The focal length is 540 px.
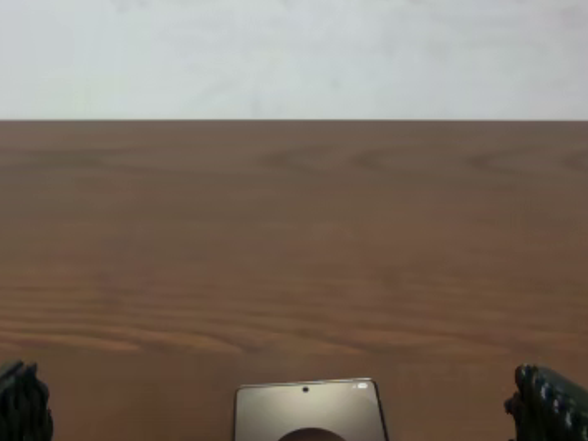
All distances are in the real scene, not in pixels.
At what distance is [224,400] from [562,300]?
9.14 inches

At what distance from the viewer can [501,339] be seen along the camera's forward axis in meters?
0.34

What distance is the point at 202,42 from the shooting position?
58.5 cm

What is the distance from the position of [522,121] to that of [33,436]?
63.0cm

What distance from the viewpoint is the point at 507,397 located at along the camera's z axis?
29.9 centimetres

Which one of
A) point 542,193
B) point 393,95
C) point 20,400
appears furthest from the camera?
point 393,95

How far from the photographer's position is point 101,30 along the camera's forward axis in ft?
1.91

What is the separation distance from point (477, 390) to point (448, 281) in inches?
3.74

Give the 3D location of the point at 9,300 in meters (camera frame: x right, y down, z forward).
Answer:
(-0.194, 0.055, 0.365)

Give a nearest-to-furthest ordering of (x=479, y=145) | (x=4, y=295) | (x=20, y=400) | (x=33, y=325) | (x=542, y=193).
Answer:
(x=20, y=400)
(x=33, y=325)
(x=4, y=295)
(x=542, y=193)
(x=479, y=145)

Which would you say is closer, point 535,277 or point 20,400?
point 20,400

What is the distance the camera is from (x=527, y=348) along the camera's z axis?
32.8 cm

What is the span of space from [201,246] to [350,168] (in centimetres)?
17.8

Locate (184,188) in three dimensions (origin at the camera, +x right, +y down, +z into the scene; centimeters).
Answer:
(-10.0, -3.0, 49.3)

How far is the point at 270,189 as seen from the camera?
489 millimetres

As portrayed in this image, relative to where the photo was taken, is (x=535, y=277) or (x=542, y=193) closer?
(x=535, y=277)

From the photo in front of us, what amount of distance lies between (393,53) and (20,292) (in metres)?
0.43

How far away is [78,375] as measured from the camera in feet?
1.02

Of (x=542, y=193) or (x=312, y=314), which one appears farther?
(x=542, y=193)

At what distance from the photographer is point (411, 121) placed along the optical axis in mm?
616

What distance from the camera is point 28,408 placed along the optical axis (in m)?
0.09

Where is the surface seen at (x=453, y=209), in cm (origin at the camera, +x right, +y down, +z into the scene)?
(13.5, -0.9, 45.9)

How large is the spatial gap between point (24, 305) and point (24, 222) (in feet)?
0.36
